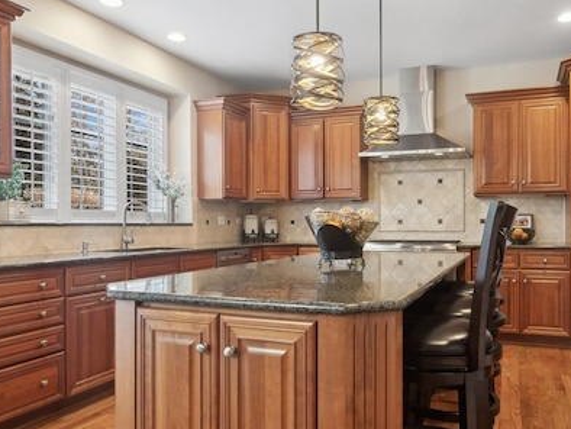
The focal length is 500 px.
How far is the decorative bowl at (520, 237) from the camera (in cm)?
489.5
